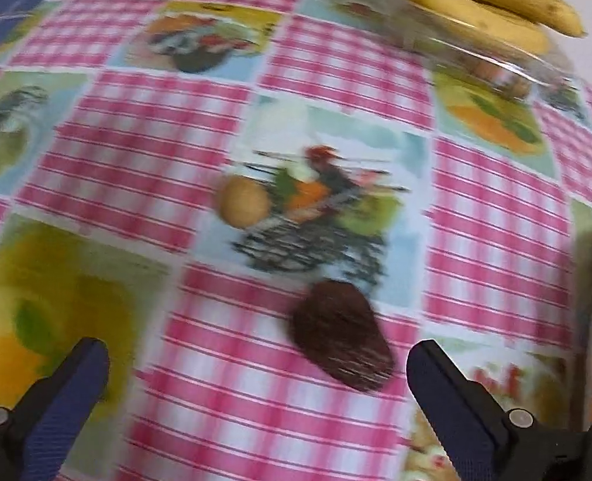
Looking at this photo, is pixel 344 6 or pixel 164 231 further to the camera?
pixel 344 6

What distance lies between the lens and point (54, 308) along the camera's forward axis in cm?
15.1

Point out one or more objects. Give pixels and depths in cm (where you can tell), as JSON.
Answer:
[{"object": "clear plastic box", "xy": [471, 48]}, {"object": "dark scaly fruit", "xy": [341, 335], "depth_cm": 14.0}, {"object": "small tan round fruit", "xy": [243, 202], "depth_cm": 17.0}]

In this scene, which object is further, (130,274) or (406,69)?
(406,69)

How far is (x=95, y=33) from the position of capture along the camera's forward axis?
0.795 feet

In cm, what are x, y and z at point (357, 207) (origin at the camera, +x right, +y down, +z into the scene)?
(3.4, -1.8, 19.8)

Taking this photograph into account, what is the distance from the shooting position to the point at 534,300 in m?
0.19

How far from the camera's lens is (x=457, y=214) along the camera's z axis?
203mm

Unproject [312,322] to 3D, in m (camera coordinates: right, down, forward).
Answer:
(0.007, 0.033, 0.142)

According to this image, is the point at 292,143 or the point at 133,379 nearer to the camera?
the point at 133,379

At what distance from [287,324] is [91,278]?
0.10m

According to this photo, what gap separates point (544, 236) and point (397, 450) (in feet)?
0.55

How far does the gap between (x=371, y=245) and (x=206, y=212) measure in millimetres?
90

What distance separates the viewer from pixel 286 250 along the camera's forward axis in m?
0.18

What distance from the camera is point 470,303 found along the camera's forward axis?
0.18 m

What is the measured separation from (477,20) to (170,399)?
32.3cm

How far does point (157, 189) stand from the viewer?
7.41 inches

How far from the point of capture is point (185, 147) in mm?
202
